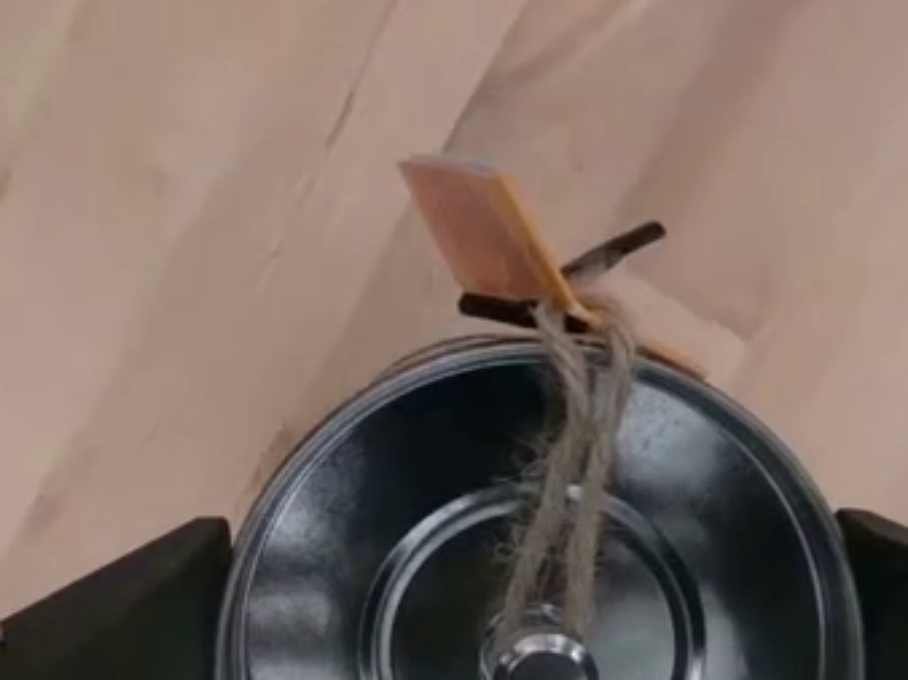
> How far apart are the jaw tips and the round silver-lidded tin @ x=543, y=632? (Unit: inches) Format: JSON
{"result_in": 0.7}
